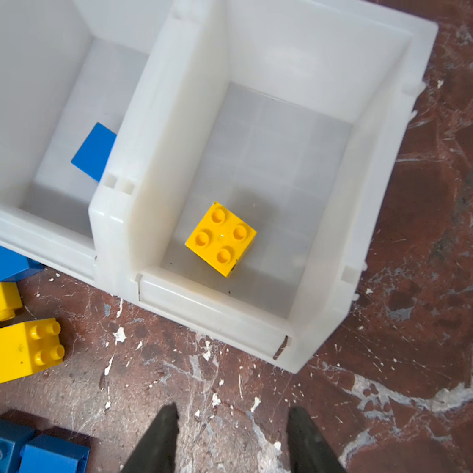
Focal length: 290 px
To come in line with the gripper, should the blue brick near (54, 459) be moved right or left in this photo?
right
For a robot that picked up the blue brick near (54, 459), which way would it carry it to reach the studs-up yellow brick near (220, 240), left or right in the frame?
right
To reach the studs-up yellow brick near (220, 240) in this image, which way should the blue brick near (54, 459) go vertically?
up
Does 5 centimeters of forward motion undershoot the studs-up yellow brick near (220, 240), in terms of where the gripper's fingertips end up?
yes
